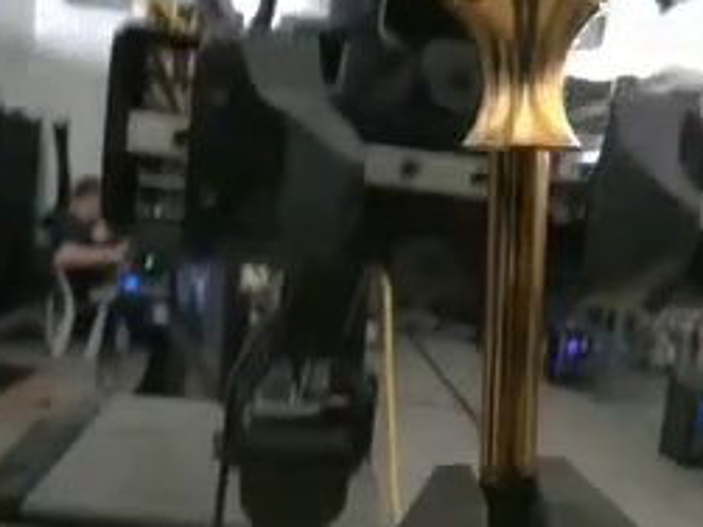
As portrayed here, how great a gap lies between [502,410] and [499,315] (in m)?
0.01

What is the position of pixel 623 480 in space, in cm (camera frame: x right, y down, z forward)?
(151.6, 120.6, 488.5)

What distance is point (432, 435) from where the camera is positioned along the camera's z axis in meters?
5.51

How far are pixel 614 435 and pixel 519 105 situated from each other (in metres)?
6.10

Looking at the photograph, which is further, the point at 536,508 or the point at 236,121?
the point at 236,121

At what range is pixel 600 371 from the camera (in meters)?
6.91

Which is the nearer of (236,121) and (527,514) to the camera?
(527,514)

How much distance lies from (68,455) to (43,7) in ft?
15.70

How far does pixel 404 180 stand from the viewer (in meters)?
0.27

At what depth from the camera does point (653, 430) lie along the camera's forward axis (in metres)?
6.06

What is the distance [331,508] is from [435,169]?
37.8 cm

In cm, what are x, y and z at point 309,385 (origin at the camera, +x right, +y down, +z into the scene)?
(-2.6, 7.8, 57.6)

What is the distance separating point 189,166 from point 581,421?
617.5 centimetres

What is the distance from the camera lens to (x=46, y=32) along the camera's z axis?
5572mm

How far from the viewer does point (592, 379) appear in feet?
23.07

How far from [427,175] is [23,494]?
1162 millimetres

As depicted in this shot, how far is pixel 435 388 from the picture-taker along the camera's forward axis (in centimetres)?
672.8

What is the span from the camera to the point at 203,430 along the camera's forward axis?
154.2 centimetres

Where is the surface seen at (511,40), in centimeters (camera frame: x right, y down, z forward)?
(1.7, -2.3, 9.7)

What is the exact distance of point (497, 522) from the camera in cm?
8.9
